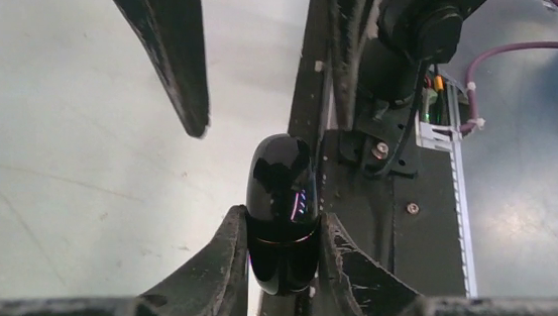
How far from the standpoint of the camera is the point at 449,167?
383mm

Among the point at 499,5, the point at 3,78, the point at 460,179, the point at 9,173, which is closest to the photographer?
the point at 9,173

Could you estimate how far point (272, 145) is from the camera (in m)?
0.144

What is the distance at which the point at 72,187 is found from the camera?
0.998 ft

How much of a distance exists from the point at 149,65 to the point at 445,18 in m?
0.242

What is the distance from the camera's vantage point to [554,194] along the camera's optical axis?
395 millimetres

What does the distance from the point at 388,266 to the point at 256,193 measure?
0.218 m

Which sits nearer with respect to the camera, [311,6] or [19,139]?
[19,139]

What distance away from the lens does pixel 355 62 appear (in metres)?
0.140

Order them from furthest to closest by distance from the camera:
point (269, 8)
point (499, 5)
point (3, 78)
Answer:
point (499, 5) → point (269, 8) → point (3, 78)

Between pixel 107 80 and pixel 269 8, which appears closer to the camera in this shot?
pixel 107 80

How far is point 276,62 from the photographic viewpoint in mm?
417

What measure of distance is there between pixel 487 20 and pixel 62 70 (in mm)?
483

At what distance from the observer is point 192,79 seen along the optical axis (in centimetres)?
15.8

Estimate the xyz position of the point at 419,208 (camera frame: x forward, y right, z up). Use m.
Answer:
(0.349, 0.115, -0.041)

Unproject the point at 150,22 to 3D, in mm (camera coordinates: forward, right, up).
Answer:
(136, -39, 42)

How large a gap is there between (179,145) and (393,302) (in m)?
0.288

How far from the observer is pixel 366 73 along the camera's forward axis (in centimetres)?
38.0

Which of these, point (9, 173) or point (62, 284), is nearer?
point (62, 284)

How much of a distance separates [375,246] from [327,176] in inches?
2.67

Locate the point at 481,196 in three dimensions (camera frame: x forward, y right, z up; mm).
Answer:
(375, 180, -34)

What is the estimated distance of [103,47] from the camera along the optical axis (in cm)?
38.1

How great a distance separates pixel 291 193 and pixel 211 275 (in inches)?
1.74
